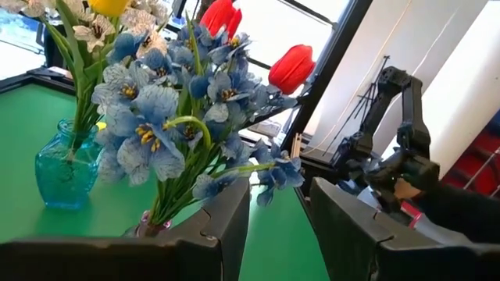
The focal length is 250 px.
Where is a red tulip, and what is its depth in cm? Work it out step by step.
Pixel: (292, 69)
Edges: (276, 86), (312, 50)
Size in the image = √((312 - 276)² + (86 - 50)²) = 51 px
Physical size ≈ 4.4 cm
Distance = focal length · physical size / size in the image = 250 · 4.4 / 51 = 21.6 cm
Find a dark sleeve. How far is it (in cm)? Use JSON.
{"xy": [458, 209], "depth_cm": 53.3}
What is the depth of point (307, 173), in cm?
87.6
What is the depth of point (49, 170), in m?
0.315
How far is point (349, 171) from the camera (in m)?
0.898
